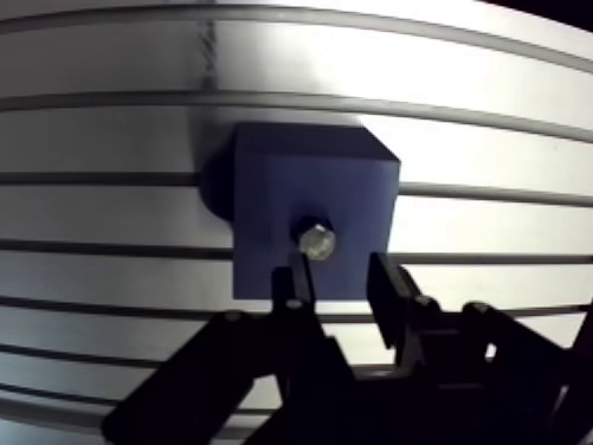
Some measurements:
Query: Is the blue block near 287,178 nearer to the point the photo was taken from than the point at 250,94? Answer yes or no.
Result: yes
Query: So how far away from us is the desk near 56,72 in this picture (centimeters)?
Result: It's 23.0 centimeters away.
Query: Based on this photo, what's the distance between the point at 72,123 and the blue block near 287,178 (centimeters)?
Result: My estimate is 14.3 centimeters.
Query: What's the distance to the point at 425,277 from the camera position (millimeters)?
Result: The depth is 311 millimeters.
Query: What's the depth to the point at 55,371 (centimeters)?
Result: Maybe 32.2 centimeters.
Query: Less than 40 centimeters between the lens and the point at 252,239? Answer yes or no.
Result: yes
